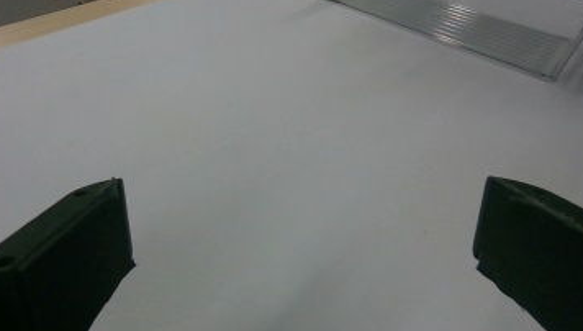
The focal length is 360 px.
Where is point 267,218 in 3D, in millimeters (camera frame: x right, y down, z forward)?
(-13, 29, 197)

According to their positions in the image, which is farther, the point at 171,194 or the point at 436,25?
the point at 436,25

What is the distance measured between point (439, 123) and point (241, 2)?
0.250 meters

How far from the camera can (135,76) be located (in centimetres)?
27.6

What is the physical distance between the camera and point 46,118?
0.234 m

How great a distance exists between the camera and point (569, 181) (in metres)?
0.237

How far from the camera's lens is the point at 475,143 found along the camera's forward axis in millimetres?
255

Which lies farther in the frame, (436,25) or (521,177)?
(436,25)

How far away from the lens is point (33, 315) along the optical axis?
55 mm

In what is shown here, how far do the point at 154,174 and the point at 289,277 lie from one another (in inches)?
4.00

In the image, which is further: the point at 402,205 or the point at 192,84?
the point at 192,84

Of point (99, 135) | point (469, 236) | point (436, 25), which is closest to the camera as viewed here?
point (469, 236)

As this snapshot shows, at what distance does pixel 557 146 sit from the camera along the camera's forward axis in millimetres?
260

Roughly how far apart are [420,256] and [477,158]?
96 millimetres

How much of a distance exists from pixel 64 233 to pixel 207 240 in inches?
4.90

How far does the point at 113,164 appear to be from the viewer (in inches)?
8.35

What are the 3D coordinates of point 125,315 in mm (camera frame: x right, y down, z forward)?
(-74, 67, 154)

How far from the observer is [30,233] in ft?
0.200

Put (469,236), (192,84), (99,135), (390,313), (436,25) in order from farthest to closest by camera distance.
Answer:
(436,25) > (192,84) > (99,135) > (469,236) > (390,313)

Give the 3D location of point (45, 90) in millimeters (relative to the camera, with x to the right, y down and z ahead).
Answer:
(-184, -56, 254)

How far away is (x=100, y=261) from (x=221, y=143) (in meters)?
0.165

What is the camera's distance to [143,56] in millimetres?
296
